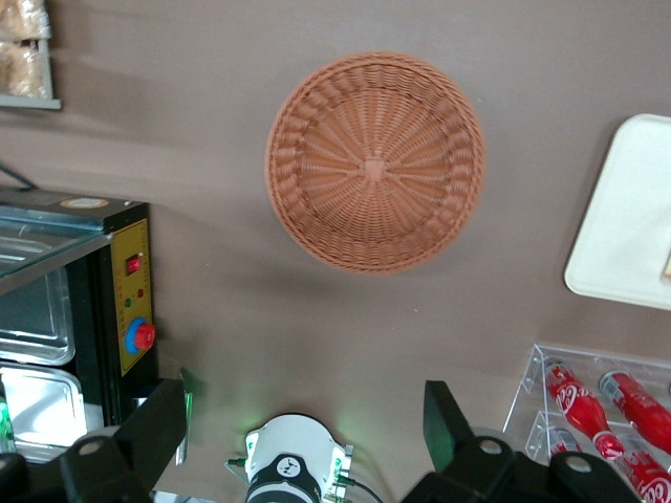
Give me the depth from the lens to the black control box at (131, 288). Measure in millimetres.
Around 614 mm

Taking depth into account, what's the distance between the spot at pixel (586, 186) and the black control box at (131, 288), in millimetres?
Around 688 mm

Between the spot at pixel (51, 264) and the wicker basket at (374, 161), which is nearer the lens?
The spot at pixel (51, 264)

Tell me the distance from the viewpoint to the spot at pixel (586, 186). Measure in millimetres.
Around 582 mm

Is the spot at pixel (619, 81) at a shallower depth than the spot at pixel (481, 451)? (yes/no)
No

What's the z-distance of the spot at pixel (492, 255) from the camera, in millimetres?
Around 626 mm

